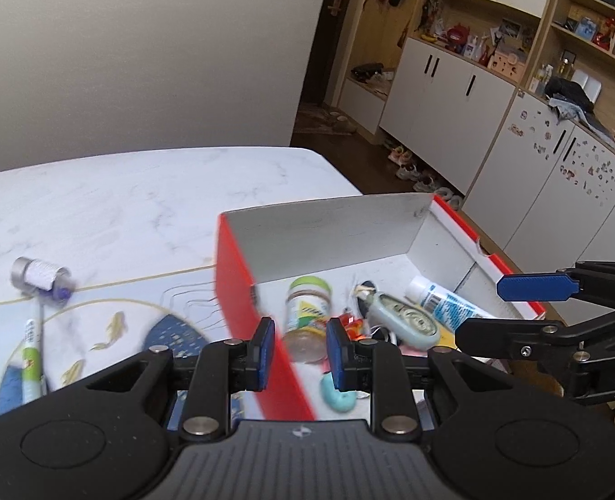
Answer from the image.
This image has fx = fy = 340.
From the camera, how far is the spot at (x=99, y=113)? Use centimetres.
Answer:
About 93.9 centimetres.
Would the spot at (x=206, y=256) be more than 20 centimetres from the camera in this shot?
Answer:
Yep.
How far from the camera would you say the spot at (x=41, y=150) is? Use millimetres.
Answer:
About 896 millimetres.
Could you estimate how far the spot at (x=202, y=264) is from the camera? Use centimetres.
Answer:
About 38.4 centimetres.
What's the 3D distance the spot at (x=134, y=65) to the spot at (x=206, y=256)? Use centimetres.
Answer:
About 91.5 centimetres.
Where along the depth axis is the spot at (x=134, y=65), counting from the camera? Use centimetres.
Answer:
About 89.6 centimetres.
